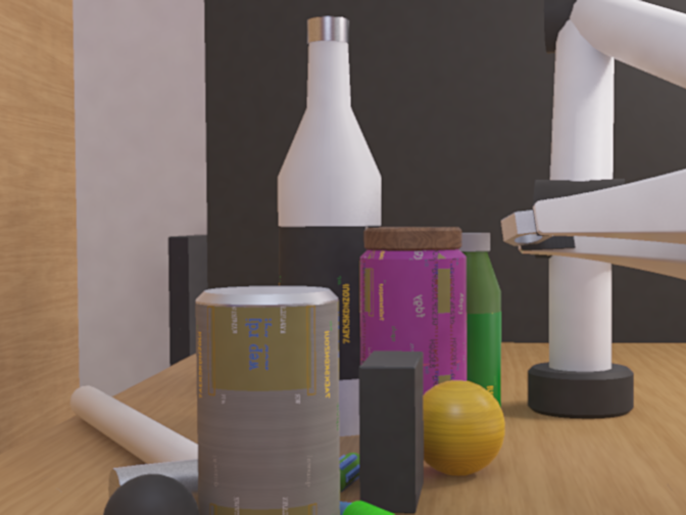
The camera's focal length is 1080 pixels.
Operator: What's the camera depth reading for the nut located at (521, 229)? Report lengths in mm.
Robot: 401
Operator: Which is farther away in this picture, point (597, 218) or the ball located at (460, 428)?
Robot: ball located at (460, 428)
Operator: Please compare point (214, 434) and the box located at (391, 430) and say which is nearer to the camera.
Robot: point (214, 434)
Operator: At what distance from the camera does point (438, 501) appear? Report lengths in mm.
Robot: 591
